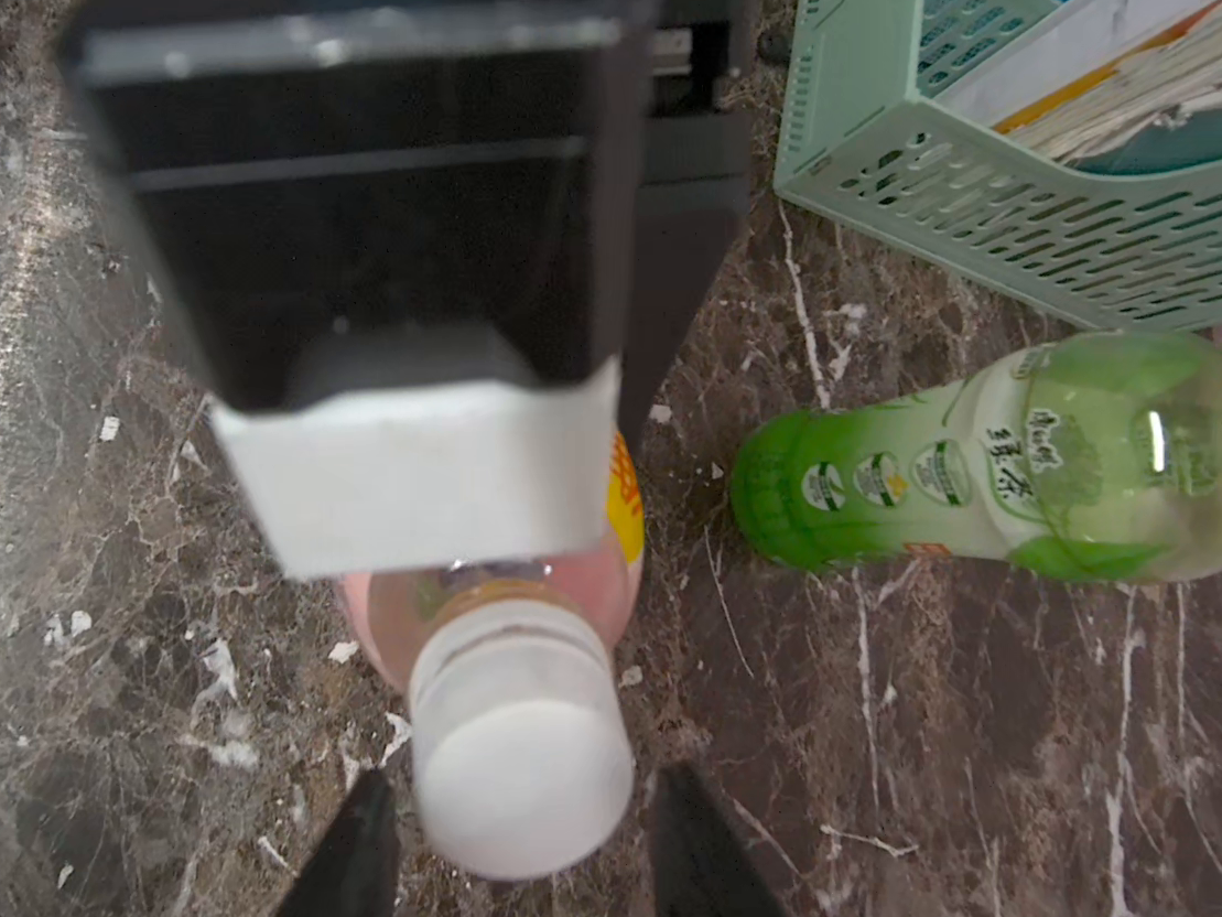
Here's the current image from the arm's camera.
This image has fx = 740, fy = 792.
The bottle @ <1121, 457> is where the white cap @ <519, 729> needs to go. Does it have to move closer to the camera or farther from the camera? Farther
Fingers open to 4 cm. Is the white cap @ <519, 729> narrow enough for them? Yes
Moving the bottle horizontally to reach the white cap @ <519, 729>: right or left? Left
In the image, to move the white cap @ <519, 729> to the bottle, is the direction down or up? Up
